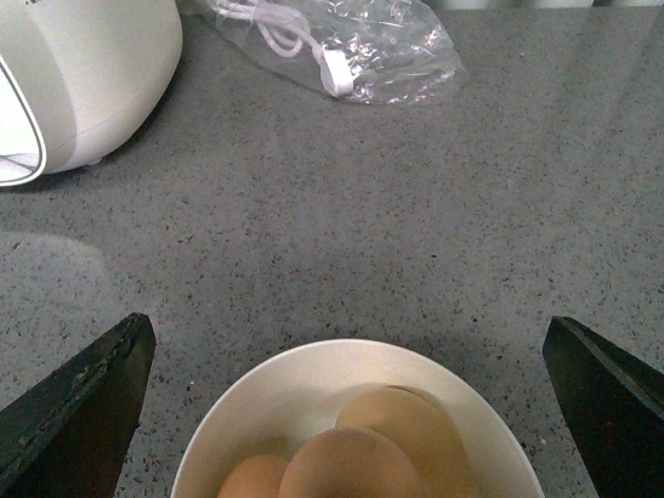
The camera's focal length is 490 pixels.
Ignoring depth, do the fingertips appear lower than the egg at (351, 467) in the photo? no
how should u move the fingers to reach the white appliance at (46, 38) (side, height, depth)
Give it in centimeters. left 14.1 centimetres, up 2.7 centimetres, forward 18.8 centimetres
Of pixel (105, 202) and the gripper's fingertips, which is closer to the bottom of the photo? the gripper's fingertips
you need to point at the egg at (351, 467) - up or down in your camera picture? down
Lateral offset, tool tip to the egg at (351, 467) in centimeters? right 0.5 centimetres
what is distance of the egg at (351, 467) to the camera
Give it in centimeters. 12.2 centimetres
